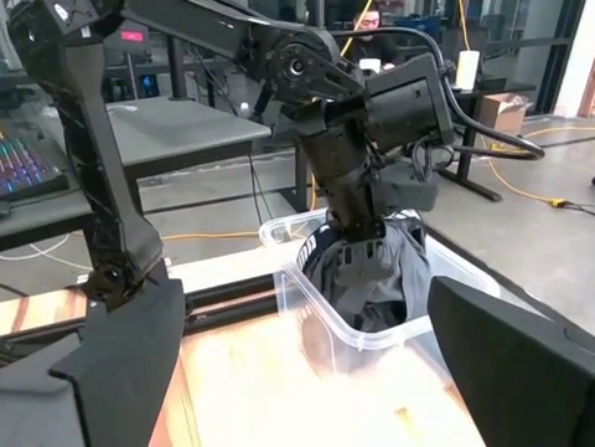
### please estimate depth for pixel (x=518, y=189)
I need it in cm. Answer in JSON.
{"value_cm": 304}

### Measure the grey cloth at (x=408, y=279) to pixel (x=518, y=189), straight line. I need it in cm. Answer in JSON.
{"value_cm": 302}

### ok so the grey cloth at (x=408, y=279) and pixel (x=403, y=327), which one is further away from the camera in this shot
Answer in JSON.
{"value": "grey cloth at (x=408, y=279)"}

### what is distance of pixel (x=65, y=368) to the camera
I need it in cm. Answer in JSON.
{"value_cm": 6}

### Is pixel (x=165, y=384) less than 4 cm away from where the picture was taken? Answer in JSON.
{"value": false}

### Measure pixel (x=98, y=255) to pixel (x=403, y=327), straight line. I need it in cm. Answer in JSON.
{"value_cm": 35}

